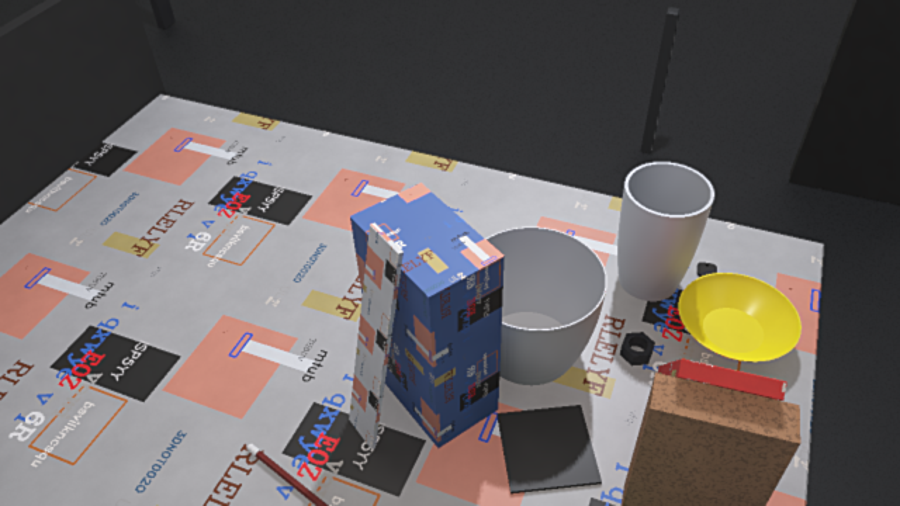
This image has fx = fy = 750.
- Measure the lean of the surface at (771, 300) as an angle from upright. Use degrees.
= 47
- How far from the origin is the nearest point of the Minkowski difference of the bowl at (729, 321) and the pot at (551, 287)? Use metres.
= 0.100
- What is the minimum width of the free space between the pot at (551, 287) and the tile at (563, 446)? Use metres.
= 0.029
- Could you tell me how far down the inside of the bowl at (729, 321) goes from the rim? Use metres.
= 0.026
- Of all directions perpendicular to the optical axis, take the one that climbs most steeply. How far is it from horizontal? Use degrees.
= 46
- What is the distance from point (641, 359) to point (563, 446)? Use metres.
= 0.138
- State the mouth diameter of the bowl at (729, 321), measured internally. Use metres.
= 0.124
